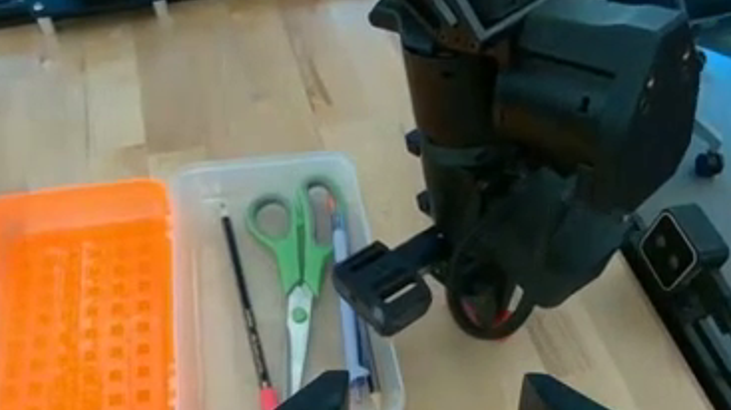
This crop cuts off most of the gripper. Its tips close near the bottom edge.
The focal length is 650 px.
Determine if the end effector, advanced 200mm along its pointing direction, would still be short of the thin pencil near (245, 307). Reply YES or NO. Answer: YES
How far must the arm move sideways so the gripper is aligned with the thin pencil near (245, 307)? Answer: Lining my fingers up with the thin pencil near (245, 307) takes a sideways move of 101mm to the left.
